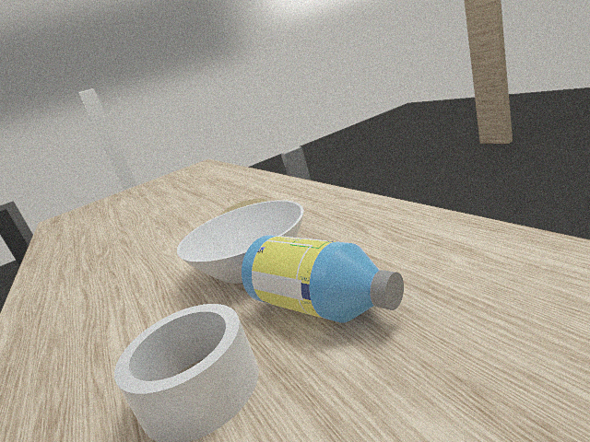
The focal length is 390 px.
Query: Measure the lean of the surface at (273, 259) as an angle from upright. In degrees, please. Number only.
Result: 54
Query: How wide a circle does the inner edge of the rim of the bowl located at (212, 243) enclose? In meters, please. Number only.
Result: 0.156
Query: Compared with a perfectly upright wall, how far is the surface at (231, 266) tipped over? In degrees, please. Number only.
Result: 32
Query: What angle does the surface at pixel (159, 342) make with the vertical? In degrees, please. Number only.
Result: 0
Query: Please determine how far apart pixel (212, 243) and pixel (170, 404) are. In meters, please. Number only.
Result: 0.290
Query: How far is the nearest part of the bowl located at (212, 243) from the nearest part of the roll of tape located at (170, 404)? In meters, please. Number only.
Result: 0.077
